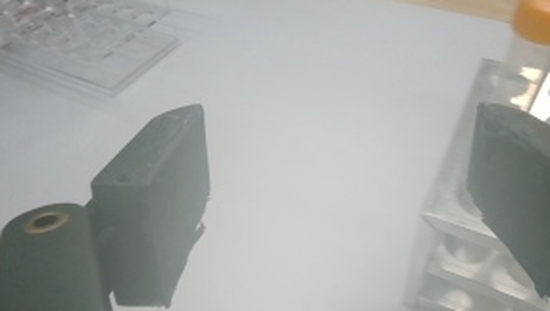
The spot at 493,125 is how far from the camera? 8.5 cm
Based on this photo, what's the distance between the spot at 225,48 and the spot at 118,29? 8.5 cm
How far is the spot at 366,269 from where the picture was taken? 20.8 cm
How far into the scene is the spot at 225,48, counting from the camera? 35.9 cm
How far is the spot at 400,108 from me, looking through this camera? 28.4 cm
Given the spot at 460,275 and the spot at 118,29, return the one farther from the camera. The spot at 118,29
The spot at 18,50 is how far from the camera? 39.3 cm
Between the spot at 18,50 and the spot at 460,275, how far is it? 41.0 cm
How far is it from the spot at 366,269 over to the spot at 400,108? 12.5 cm
